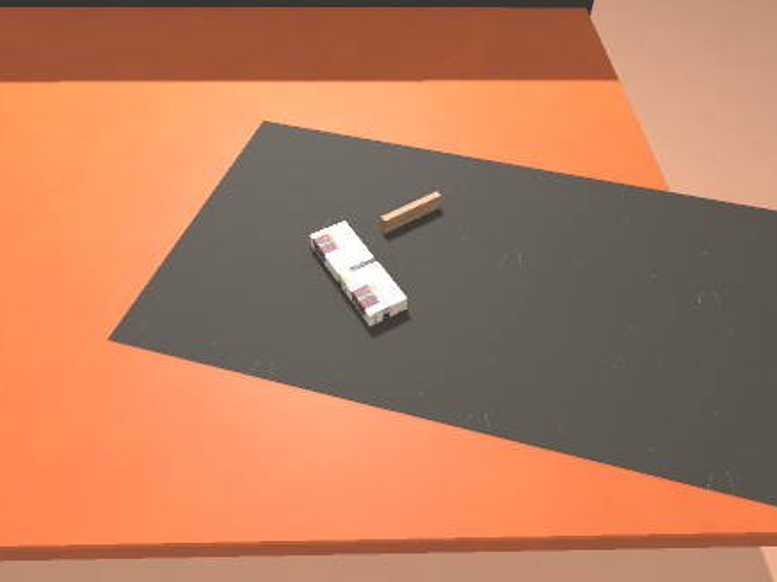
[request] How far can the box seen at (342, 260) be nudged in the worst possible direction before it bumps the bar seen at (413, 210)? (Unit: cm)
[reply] 3.7 cm
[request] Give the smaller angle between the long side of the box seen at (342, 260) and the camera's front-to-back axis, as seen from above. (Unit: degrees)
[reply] 31 degrees
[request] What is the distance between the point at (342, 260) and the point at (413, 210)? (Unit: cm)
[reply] 11.2 cm
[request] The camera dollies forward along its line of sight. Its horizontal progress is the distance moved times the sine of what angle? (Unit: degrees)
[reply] 40 degrees
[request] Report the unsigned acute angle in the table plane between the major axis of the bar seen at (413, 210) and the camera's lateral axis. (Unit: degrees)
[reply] 34 degrees
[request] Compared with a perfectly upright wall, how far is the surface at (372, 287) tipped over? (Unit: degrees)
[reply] 90 degrees
